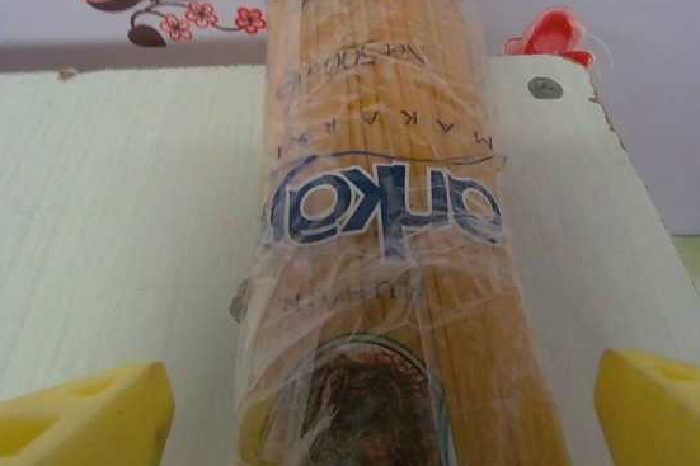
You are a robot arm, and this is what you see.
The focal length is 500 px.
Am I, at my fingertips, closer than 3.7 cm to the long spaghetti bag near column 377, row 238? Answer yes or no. Yes.
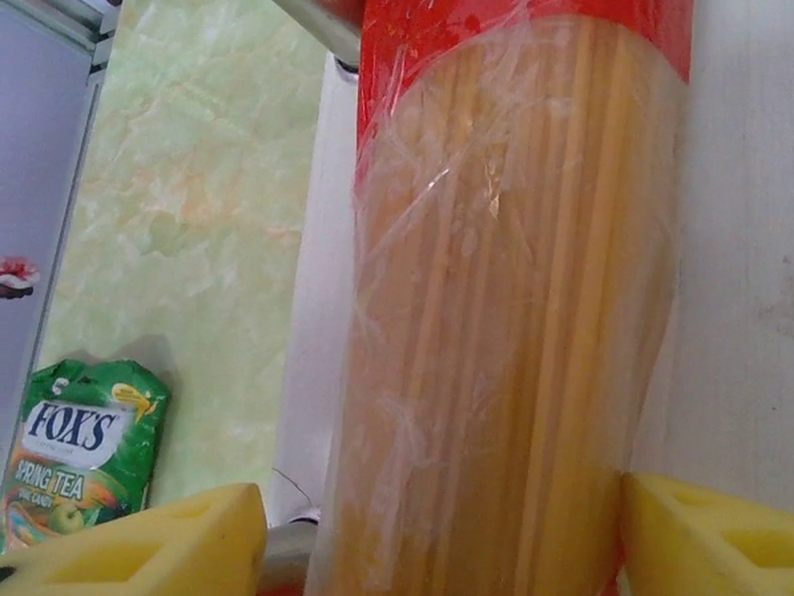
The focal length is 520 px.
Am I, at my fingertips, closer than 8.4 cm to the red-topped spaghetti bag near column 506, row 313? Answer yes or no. Yes.
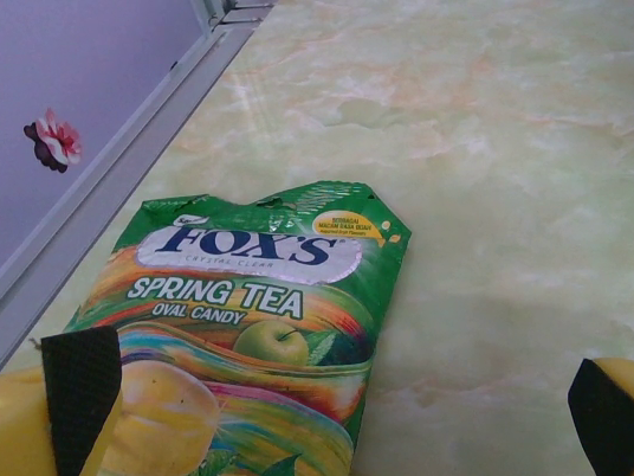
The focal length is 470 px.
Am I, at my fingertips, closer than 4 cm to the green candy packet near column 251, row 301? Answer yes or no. No.
